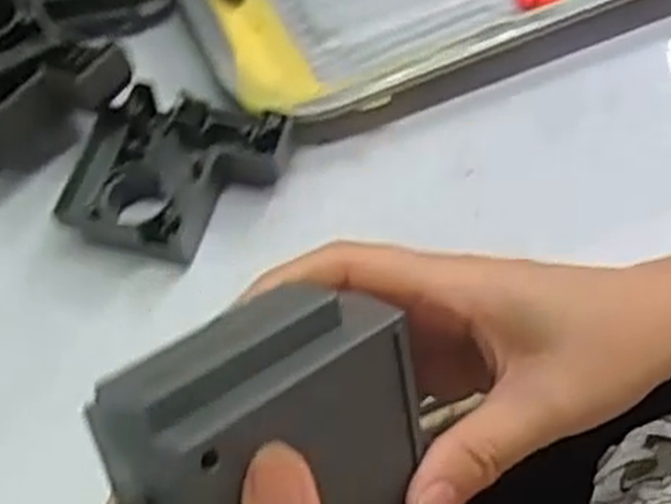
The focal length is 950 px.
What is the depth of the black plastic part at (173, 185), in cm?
40.7
